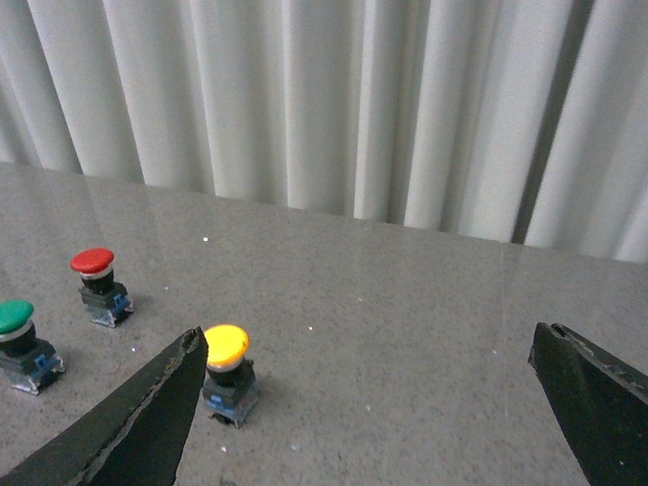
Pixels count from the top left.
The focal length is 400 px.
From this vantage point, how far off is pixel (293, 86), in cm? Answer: 57.5 centimetres
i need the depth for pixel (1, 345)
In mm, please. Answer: 321 millimetres
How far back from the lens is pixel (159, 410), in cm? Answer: 7.6 centimetres
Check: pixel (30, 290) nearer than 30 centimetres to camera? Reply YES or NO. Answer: NO
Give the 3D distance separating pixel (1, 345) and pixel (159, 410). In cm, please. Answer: 33.8 centimetres
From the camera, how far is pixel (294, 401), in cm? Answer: 34.1 centimetres
